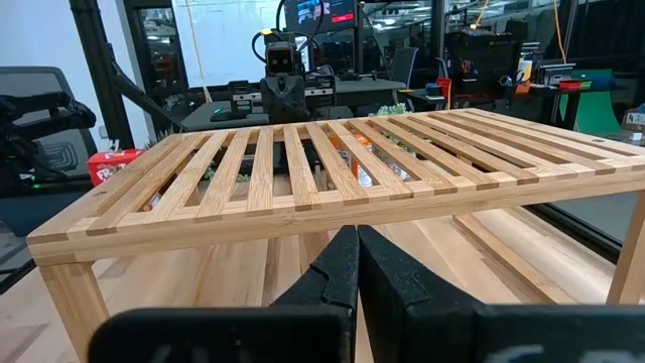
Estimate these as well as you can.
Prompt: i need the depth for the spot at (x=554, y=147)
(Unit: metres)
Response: Its depth is about 0.257 metres.

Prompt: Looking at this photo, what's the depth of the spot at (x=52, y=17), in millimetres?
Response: Maybe 2187 millimetres.

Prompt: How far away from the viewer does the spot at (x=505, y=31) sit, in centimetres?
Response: That's 233.0 centimetres.

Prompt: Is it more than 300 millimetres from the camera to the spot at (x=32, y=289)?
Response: yes

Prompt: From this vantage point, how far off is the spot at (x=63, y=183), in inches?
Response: Around 29.4 inches.

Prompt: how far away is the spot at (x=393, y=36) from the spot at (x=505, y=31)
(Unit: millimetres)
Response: Somewhere around 1400 millimetres.

